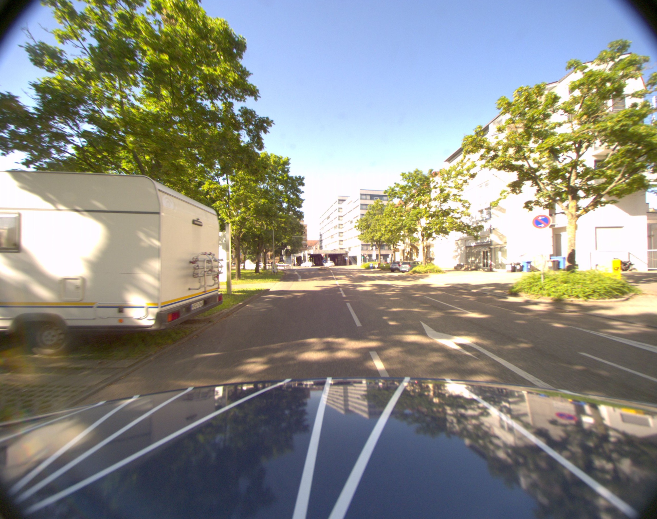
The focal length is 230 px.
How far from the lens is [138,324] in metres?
3.61

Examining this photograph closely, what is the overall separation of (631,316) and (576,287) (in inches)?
79.9

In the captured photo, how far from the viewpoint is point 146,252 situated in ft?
11.8

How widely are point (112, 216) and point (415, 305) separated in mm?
8464

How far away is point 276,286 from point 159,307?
11951 millimetres

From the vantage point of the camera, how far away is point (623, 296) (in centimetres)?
888

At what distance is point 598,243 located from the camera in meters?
20.0

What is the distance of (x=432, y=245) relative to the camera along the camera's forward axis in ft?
125

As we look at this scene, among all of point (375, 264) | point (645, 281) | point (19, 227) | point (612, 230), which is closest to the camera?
point (19, 227)

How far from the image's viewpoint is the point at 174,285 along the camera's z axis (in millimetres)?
4157

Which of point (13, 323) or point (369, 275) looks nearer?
point (13, 323)

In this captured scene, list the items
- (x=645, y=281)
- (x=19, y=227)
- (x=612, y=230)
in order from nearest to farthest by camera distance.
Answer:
(x=19, y=227), (x=645, y=281), (x=612, y=230)

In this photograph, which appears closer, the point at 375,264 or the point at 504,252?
the point at 504,252

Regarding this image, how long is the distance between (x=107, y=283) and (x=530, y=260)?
94.4 feet

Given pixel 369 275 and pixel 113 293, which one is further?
pixel 369 275

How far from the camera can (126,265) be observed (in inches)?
141

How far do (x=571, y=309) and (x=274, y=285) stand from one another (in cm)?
1502

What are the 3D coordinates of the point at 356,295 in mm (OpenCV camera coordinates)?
(1245, 1548, 10801)

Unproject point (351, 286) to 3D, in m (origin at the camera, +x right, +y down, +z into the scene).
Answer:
(1.37, 1.55, 14.82)

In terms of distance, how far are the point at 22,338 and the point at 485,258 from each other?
31480 mm

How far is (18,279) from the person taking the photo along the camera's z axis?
3.51 meters

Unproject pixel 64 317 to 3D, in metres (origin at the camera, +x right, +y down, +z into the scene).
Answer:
(-4.07, 0.85, 3.54)

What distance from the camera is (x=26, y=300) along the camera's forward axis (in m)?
3.53
